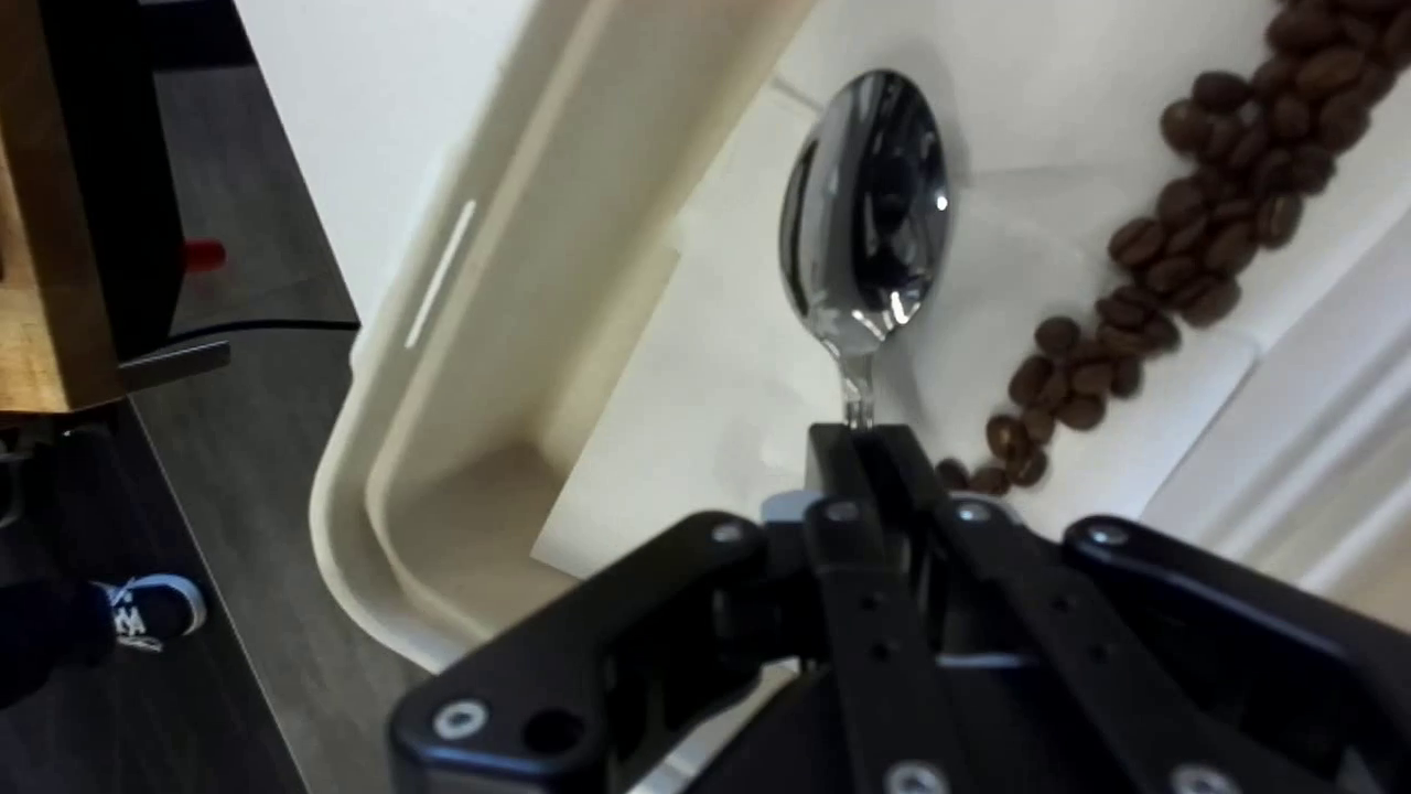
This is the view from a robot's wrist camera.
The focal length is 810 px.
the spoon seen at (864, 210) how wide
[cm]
Around 3.4 cm.

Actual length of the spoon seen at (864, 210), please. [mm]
Around 59 mm.

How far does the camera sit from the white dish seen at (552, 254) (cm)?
Around 17.7 cm.

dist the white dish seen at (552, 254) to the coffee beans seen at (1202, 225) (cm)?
Around 13.5 cm.

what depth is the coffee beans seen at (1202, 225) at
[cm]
Around 16.5 cm.

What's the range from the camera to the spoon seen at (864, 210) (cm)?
Around 15.9 cm.

